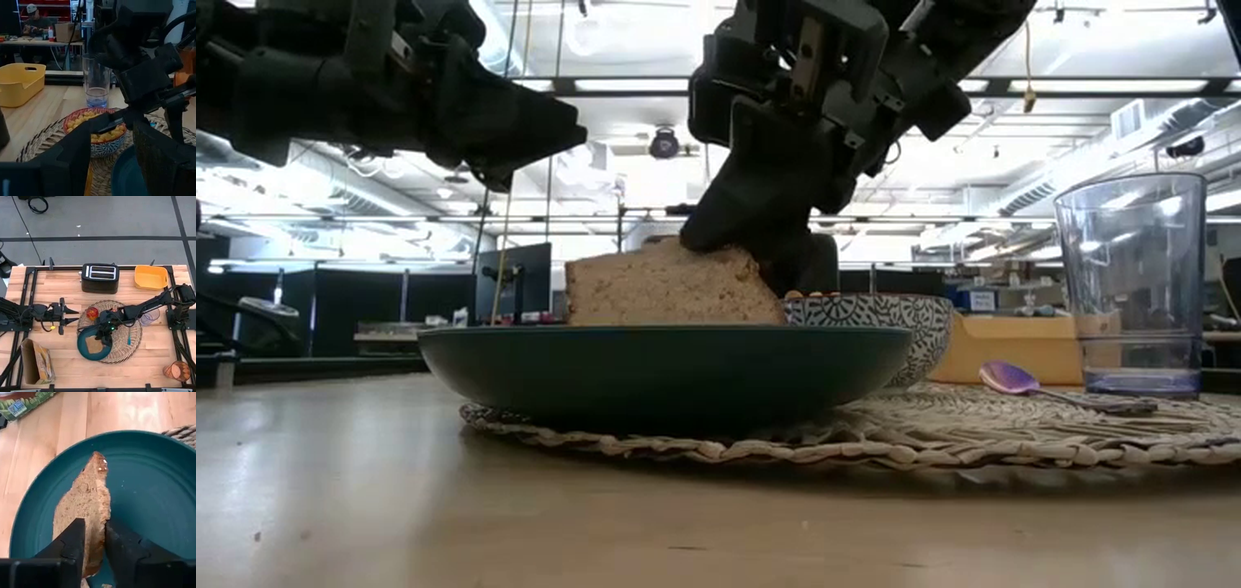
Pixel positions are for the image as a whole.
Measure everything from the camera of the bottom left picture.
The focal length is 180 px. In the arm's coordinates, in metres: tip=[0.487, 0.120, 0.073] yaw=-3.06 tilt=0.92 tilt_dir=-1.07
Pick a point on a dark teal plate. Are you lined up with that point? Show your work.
Dark teal plate: pixel (167, 490)
Where the gripper would land if lowered vertically: (96, 521)
Gap right in the image ≈ 0.044 m
Gap up in the image ≈ 0.037 m
Image right, in the arm's axes = (cos(yaw), sin(yaw)) = (cos(-3.06), sin(-3.06)) = (-0.997, -0.082)
Image up, in the arm's axes = (-sin(yaw), cos(yaw)) = (0.082, -0.997)
Move = gap right × image right + gap up × image up = 0.044 × (-0.997, -0.082) + 0.037 × (0.082, -0.997) = (-0.041, -0.040) m
New position = tip + move = (0.487, 0.120) + (-0.041, -0.040) = (0.446, 0.080) m
Distance to move = √((-0.041)² + (-0.040)²) = 0.057 m
Lined up (within 0.02 m)? 0.057 ≥ 0.02, so no
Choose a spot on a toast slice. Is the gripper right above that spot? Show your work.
Toast slice: pixel (83, 501)
Where the gripper would land if lowered vertically: (96, 521)
Gap right in the image ≈ -0.007 m
Gap up in the image ≈ 0.013 m
Image right, in the arm's axes = (cos(yaw), sin(yaw)) = (cos(-3.06), sin(-3.06)) = (-0.997, -0.082)
Image up, in the arm's axes = (-sin(yaw), cos(yaw)) = (0.082, -0.997)
Move = gap right × image right + gap up × image up = -0.007 × (-0.997, -0.082) + 0.013 × (0.082, -0.997) = (0.008, -0.012) m
New position = tip + move = (0.487, 0.120) + (0.008, -0.012) = (0.495, 0.108) m
Distance to move = √(0.008² + (-0.012)²) = 0.014 m
Lined up (within 0.02 m)? 0.014 < 0.02, so yes
